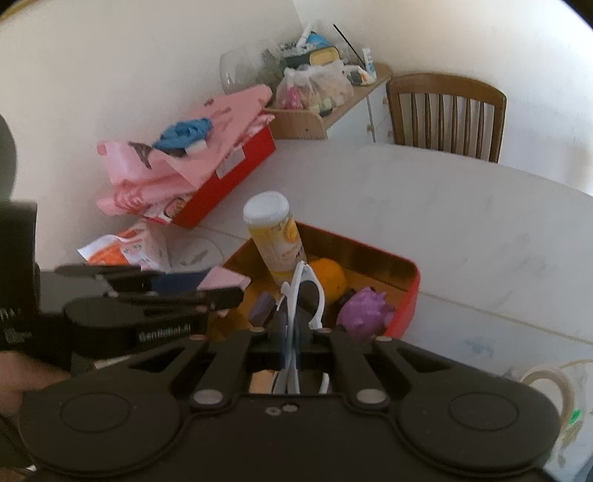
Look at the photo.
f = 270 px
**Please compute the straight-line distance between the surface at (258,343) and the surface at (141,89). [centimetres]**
67.0

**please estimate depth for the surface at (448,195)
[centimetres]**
35.3

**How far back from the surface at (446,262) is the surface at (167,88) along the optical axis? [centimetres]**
26.4

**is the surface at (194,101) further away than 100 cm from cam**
no

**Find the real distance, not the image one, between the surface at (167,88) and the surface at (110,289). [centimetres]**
61.1

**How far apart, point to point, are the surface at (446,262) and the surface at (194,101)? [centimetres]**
68.3

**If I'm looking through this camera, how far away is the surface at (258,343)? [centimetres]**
9.5

